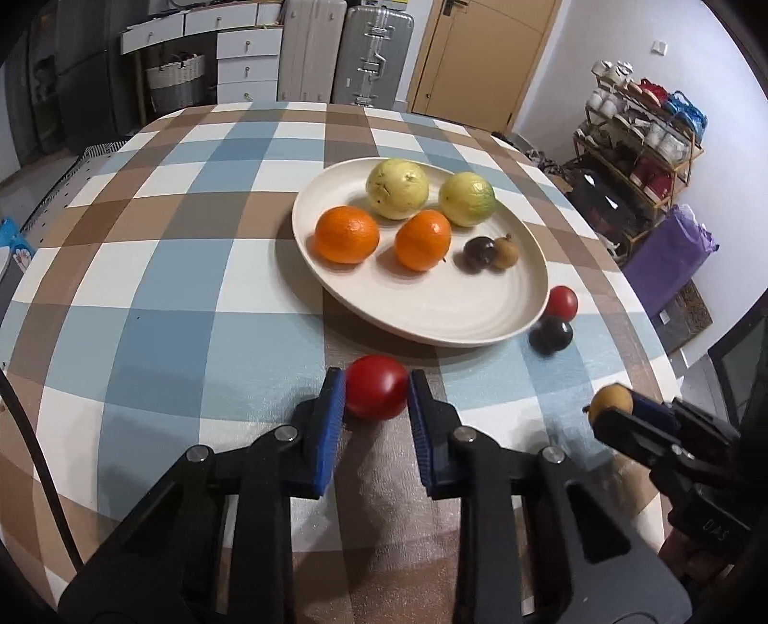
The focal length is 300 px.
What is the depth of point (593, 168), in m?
1.20
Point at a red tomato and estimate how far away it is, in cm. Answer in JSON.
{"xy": [376, 394], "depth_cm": 12.4}
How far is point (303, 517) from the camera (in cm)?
10.4
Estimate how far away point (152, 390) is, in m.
0.12
